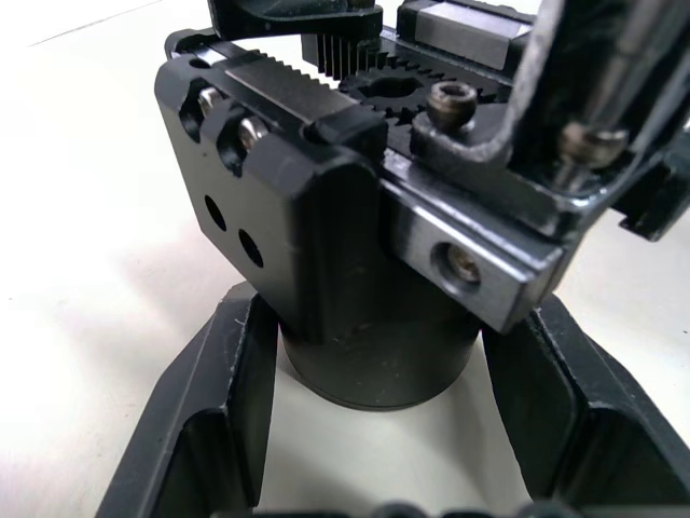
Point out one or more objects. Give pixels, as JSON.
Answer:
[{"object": "screw heads", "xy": [453, 106]}]

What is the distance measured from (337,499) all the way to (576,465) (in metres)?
0.043

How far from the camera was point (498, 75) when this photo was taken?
2.61 inches

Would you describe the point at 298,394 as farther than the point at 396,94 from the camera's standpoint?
Yes

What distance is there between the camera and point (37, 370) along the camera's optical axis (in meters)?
0.097

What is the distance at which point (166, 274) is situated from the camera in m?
0.115

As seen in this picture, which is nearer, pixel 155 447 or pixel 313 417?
pixel 155 447

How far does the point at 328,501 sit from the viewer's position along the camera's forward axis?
0.081m

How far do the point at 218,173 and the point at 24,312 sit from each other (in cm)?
8.2

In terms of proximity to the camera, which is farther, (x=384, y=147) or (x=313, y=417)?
(x=313, y=417)

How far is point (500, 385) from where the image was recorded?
79mm

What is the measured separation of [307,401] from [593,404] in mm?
56

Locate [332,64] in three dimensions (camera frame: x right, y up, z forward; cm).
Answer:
(-0.2, 3.5, 7.6)

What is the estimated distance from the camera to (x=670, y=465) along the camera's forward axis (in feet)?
0.172

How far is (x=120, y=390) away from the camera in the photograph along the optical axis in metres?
0.094

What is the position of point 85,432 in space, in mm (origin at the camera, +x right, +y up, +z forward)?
(-54, -37, 88)

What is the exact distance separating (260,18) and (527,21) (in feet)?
0.148

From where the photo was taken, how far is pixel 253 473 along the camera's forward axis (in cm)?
6.7
